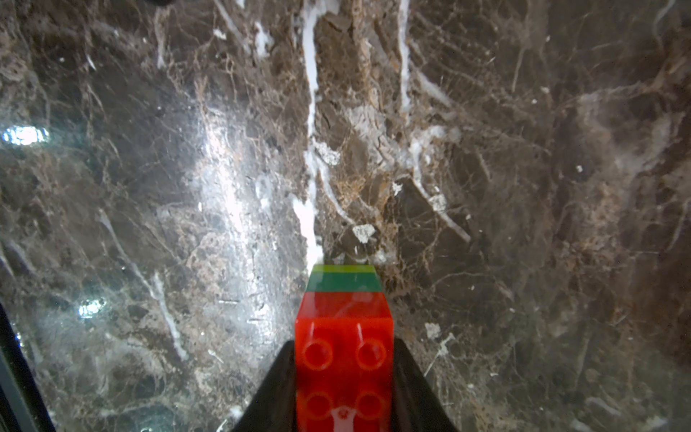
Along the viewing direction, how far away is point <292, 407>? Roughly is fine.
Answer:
Estimated at 8 centimeters.
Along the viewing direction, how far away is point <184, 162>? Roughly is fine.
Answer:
Estimated at 11 centimeters.
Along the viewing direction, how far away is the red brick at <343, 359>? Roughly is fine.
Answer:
Estimated at 8 centimeters.
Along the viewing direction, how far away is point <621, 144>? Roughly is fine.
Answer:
Estimated at 12 centimeters.
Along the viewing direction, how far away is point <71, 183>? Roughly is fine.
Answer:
Estimated at 12 centimeters.
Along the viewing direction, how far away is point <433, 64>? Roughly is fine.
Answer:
Estimated at 11 centimeters.
